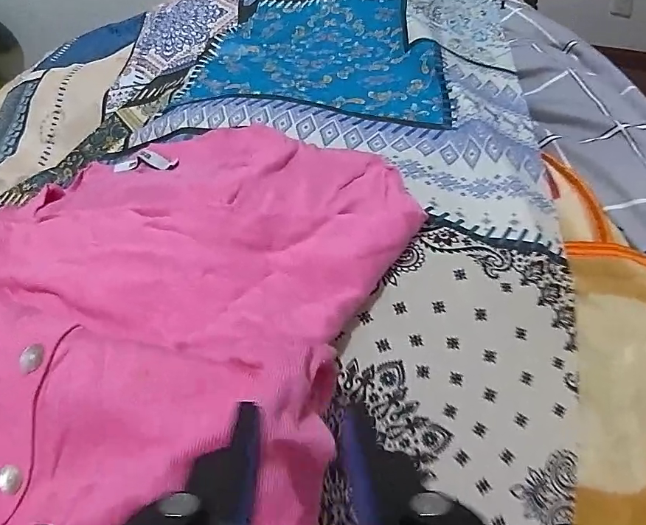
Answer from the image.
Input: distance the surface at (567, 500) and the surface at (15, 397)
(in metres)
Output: 0.263
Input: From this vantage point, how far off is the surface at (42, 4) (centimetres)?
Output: 117.5
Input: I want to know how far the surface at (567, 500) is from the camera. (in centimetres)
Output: 16.6
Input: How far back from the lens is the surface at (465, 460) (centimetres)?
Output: 18.2
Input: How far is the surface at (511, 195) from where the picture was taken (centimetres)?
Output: 27.3
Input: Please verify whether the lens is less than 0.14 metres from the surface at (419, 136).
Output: no
